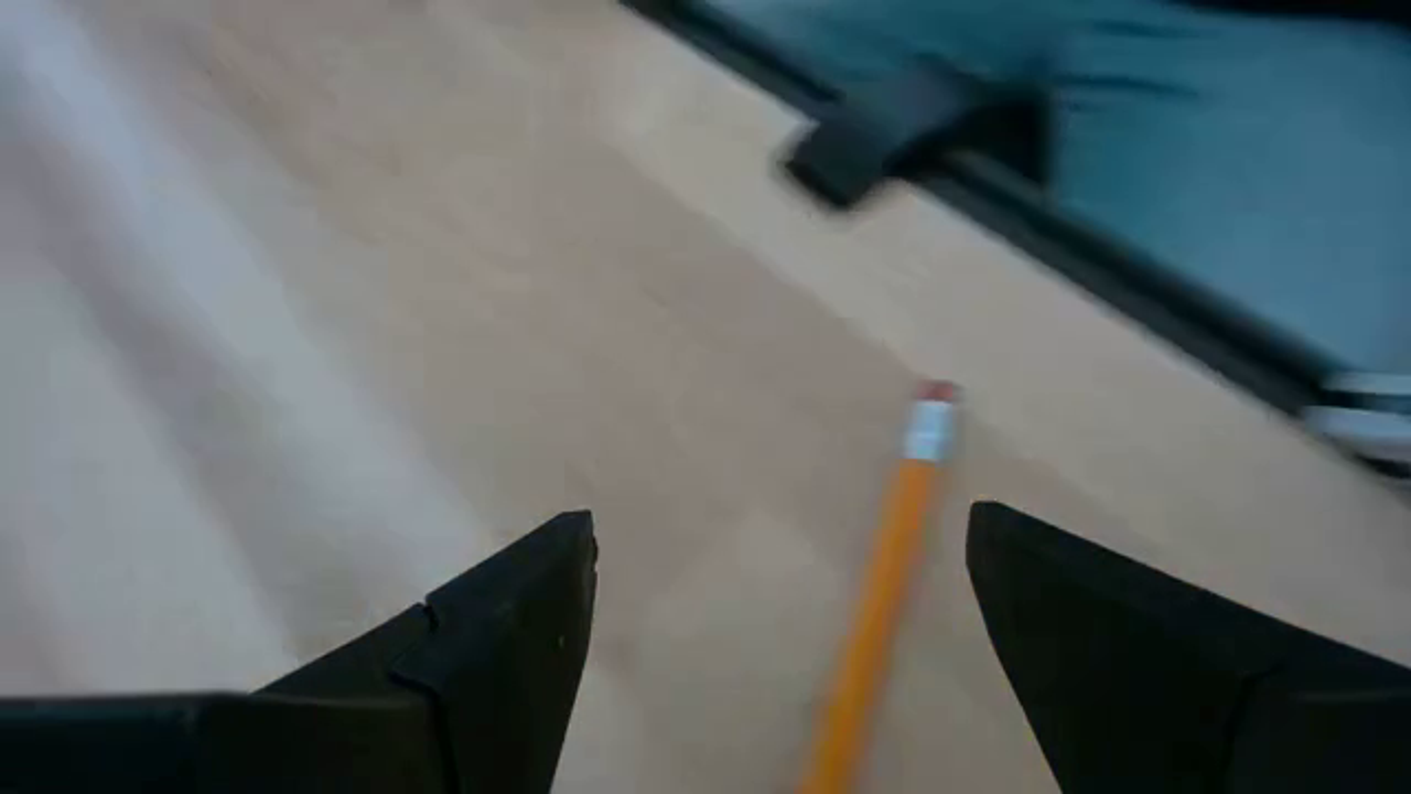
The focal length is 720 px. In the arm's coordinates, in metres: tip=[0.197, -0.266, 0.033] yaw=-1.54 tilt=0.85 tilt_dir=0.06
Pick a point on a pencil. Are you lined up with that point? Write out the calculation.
Pencil: at (876, 601)
Spot straight below the gripper: (769, 595)
Error right in the image ≈ 0.021 m
Error up in the image ≈ -0.003 m
Image right, in the arm's axes = (cos(yaw), sin(yaw)) = (cos(-1.54), sin(-1.54)) = (0.031, -1.000)
Image up, in the arm's axes = (-sin(yaw), cos(yaw)) = (1.000, 0.031)
Move = error right × image right + error up × image up = 0.021 × (0.031, -1.000) + (-0.003) × (1.000, 0.031) = (-0.002, -0.021) m
New position = tip + move = (0.197, -0.266) + (-0.002, -0.021) = (0.195, -0.287) m
Length of the move = √((-0.002)² + (-0.021)²) = 0.021 m
Lined up (within 0.02 m)? 0.021 ≥ 0.02, so no
